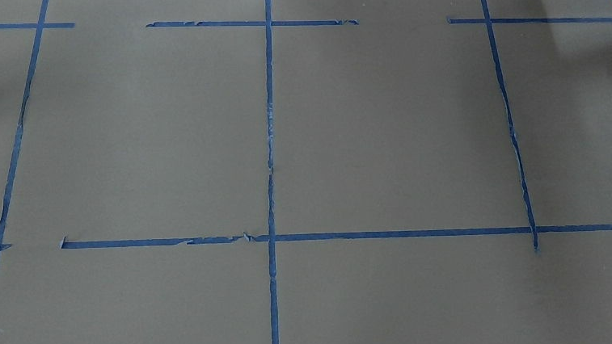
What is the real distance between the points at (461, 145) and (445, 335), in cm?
30.5
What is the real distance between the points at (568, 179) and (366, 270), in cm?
36.2
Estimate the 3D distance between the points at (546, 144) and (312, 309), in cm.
47.3
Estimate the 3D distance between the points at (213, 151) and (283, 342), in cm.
31.4
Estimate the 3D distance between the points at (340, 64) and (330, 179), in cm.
22.0
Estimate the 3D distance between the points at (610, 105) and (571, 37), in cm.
14.7
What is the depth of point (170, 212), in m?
0.845
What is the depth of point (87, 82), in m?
0.928
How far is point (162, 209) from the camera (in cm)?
84.5
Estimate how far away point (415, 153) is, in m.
0.906
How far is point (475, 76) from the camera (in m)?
0.970
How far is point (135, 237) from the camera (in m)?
0.828
